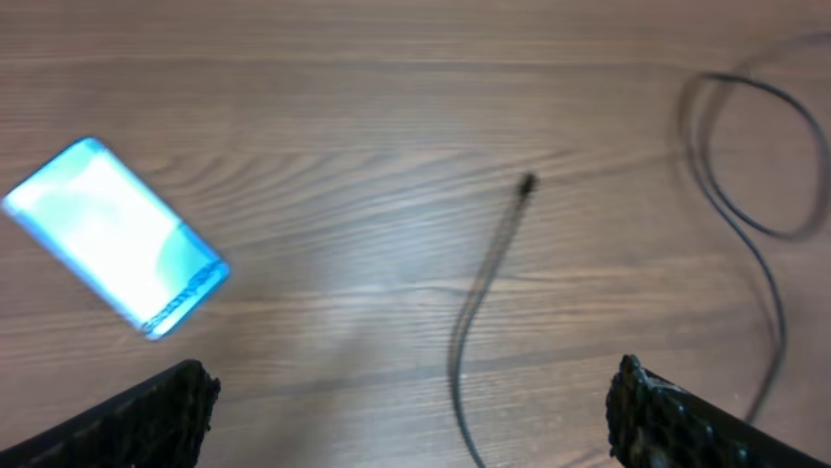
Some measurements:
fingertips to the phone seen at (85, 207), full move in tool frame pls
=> 10.0 in left, 2.0 in down, 8.9 in forward
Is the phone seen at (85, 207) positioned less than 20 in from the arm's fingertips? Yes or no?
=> yes
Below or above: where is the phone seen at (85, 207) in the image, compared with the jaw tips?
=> above
